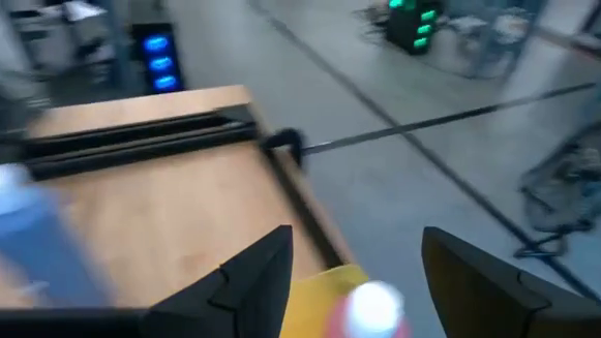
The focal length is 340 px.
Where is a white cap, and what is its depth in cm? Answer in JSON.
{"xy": [373, 311], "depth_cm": 17.4}
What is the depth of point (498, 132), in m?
2.295
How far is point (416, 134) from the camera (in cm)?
216.4
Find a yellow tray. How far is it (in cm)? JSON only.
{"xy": [316, 293], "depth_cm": 30.4}
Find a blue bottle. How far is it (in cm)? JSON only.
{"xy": [39, 246], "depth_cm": 23.7}
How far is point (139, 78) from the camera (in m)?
1.963
